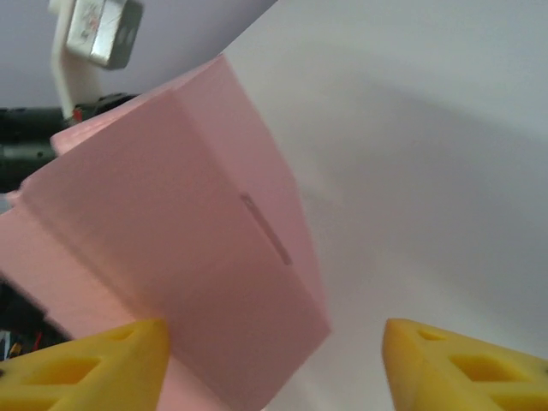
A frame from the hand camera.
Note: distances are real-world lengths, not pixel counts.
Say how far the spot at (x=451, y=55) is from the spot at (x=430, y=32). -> 56 millimetres.
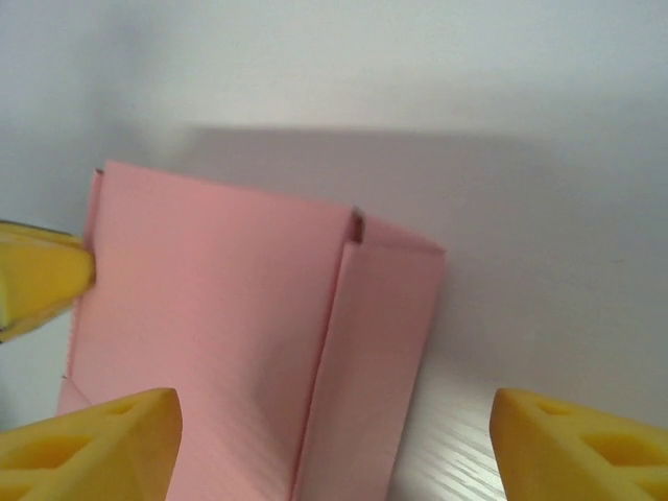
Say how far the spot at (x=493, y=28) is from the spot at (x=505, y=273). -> 70 millimetres.
